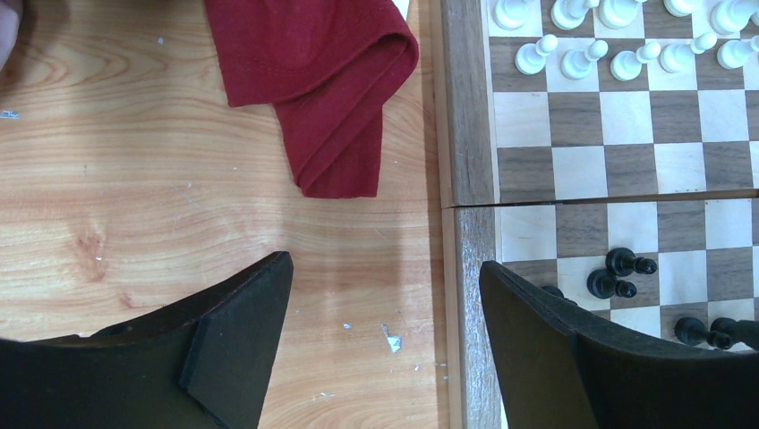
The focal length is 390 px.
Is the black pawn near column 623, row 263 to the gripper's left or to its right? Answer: right
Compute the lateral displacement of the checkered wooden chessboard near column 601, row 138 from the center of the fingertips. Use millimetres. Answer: 116 millimetres to the right
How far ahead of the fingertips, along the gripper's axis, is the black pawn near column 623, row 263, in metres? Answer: 0.032 metres
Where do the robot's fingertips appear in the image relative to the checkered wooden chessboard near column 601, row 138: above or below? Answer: below
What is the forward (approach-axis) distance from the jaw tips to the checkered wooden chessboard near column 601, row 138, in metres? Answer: 0.088 metres
